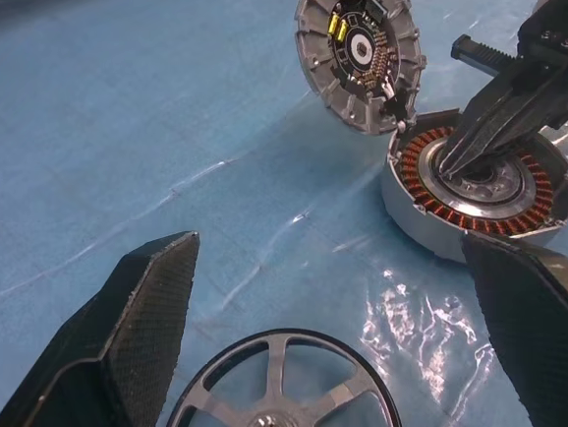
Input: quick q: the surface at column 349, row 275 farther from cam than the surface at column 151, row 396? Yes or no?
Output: Yes
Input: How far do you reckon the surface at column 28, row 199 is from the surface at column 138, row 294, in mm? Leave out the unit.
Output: 200
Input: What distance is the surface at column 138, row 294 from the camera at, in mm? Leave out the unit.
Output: 70
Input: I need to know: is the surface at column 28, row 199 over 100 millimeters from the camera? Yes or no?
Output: Yes
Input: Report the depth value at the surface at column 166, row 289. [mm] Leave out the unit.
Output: 83
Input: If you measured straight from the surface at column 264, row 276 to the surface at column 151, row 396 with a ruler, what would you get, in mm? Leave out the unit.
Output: 123
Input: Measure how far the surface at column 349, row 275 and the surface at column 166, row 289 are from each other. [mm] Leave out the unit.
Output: 127
